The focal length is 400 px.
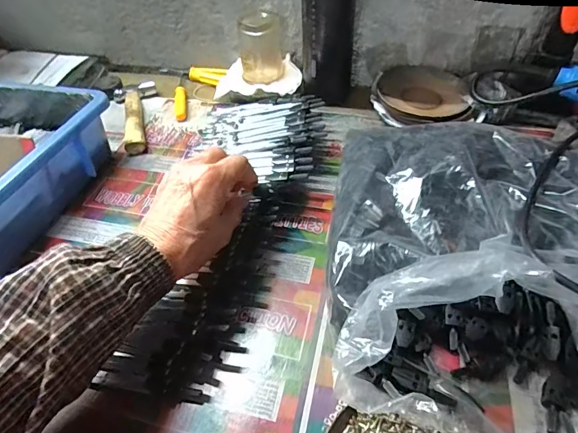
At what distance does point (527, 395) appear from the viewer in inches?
10.89

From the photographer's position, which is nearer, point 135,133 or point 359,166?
point 359,166

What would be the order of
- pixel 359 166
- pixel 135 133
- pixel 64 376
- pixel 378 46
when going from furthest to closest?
pixel 378 46, pixel 135 133, pixel 359 166, pixel 64 376

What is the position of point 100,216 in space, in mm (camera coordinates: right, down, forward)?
(-197, 0, 410)

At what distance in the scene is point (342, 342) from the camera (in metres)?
0.254

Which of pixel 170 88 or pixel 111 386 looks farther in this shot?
pixel 170 88

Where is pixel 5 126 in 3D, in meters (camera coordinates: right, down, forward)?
(-0.350, -0.111, 0.481)

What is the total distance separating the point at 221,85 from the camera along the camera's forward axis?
0.551 m

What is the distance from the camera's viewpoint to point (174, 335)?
0.288 meters

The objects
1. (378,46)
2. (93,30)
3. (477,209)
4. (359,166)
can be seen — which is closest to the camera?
(477,209)

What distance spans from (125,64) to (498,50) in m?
0.544

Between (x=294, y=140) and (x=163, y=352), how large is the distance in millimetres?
242

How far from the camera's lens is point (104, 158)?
0.456 meters

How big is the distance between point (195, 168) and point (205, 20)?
369 mm

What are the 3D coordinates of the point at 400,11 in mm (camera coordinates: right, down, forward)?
(144, -264, 510)

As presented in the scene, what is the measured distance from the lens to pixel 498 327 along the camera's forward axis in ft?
0.954

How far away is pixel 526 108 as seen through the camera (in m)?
0.500

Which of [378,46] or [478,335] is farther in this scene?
[378,46]

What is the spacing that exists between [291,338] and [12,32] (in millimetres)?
693

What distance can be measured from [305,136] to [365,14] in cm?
22.4

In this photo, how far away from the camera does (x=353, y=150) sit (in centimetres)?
40.5

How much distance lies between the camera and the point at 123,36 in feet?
1.957

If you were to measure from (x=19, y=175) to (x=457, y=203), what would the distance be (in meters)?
0.378
